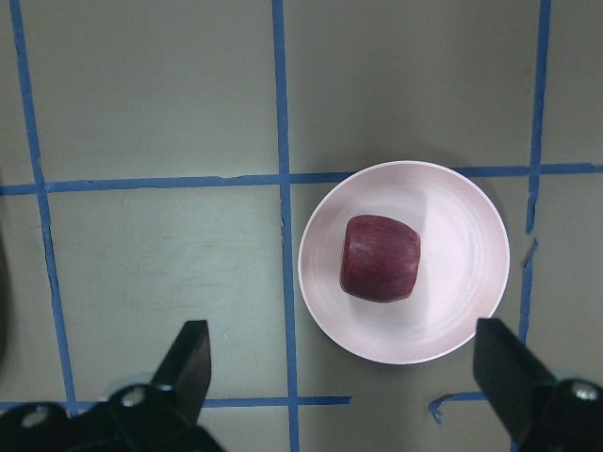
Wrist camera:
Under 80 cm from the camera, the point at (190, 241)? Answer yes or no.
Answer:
yes
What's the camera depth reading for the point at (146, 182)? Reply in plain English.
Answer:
Maybe 43.0 cm.
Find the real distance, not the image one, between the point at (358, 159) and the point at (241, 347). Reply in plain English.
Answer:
approx 22.9 cm
